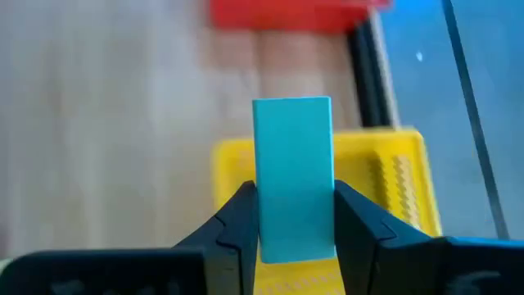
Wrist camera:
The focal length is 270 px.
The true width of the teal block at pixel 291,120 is 2.6cm.
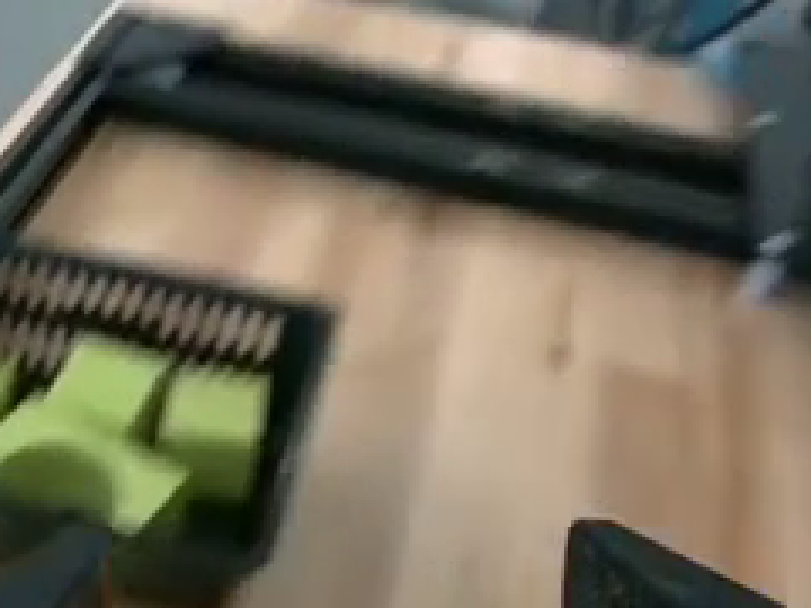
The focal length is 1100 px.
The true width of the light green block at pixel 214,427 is 3.1cm.
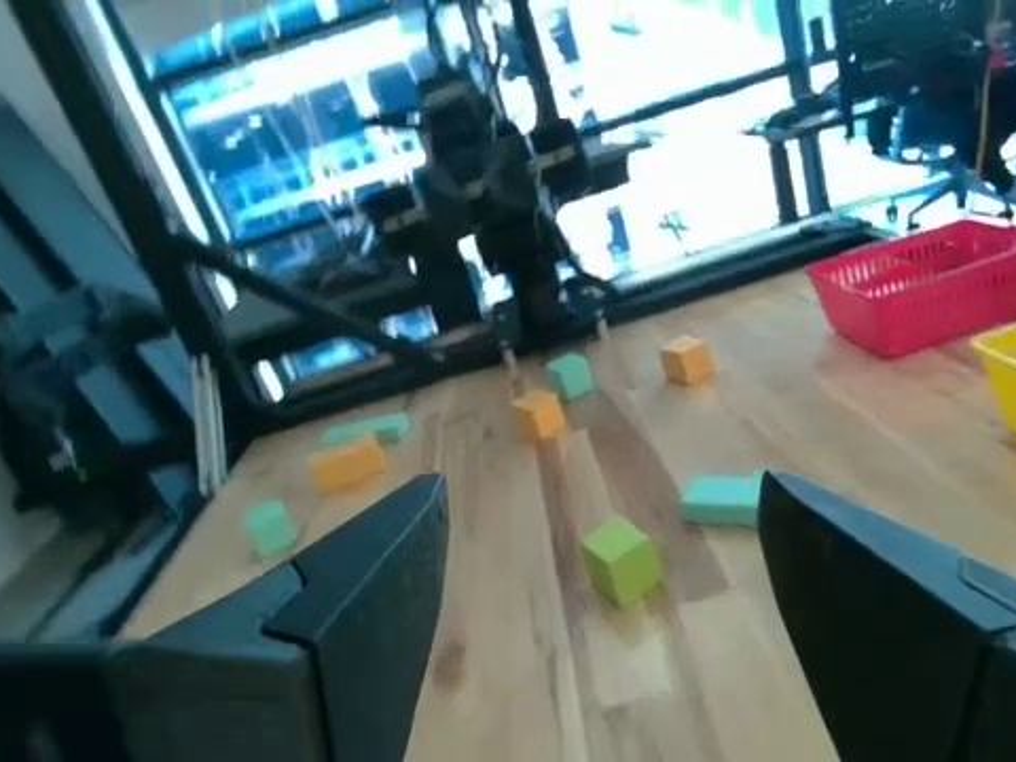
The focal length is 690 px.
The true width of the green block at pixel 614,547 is 3.8cm.
